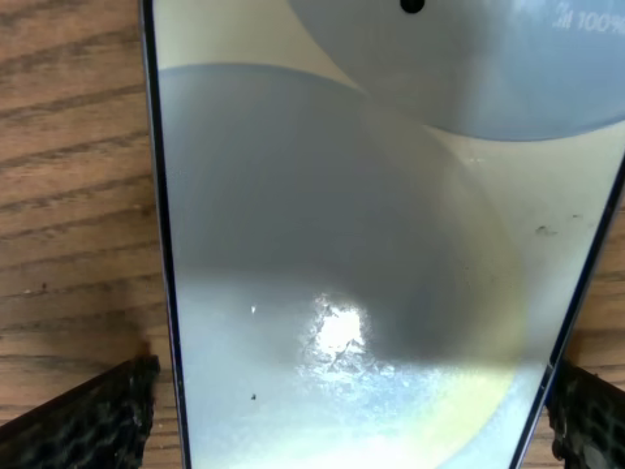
Operator: In the gripper's camera frame: up or down to point at the phone seen at column 399, row 137?
Robot: Up
